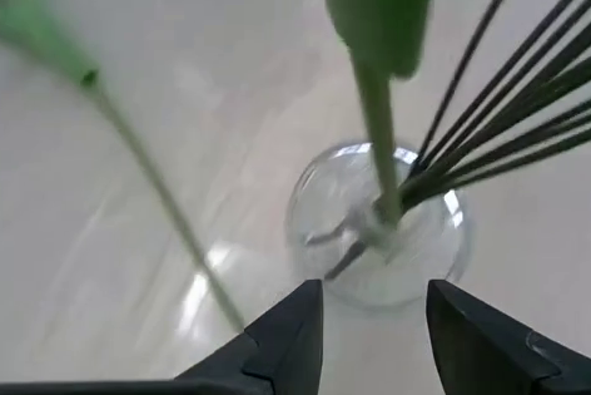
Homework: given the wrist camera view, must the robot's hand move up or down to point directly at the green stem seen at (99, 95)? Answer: up
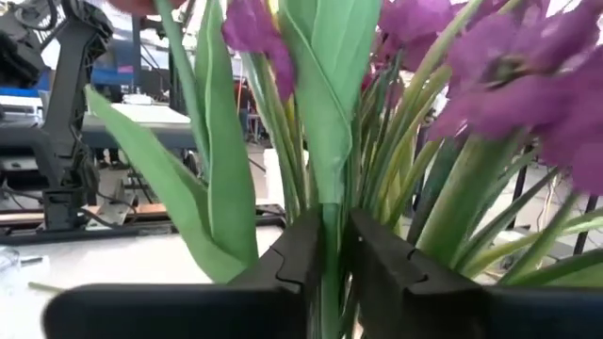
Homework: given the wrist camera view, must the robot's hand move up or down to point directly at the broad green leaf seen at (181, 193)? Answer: up
